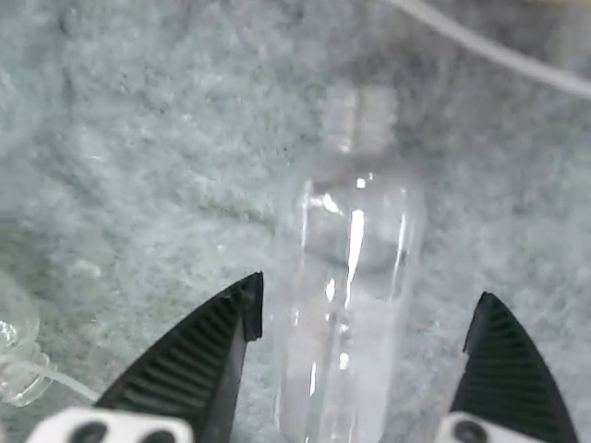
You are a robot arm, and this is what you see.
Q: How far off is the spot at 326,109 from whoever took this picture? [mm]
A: From where the picture was taken, the spot at 326,109 is about 126 mm away.
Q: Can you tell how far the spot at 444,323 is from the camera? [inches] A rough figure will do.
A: Seen from the camera, the spot at 444,323 lies at a depth of 7 in.
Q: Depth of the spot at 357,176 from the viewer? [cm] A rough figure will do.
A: Relative to the camera, the spot at 357,176 sits at a depth of 14 cm.
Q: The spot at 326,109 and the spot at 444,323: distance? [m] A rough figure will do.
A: Taking depth into account, the spot at 326,109 and the spot at 444,323 are 0.10 m apart.
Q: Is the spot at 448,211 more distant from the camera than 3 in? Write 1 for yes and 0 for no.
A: 1
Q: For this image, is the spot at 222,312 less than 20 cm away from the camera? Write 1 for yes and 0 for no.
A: 1
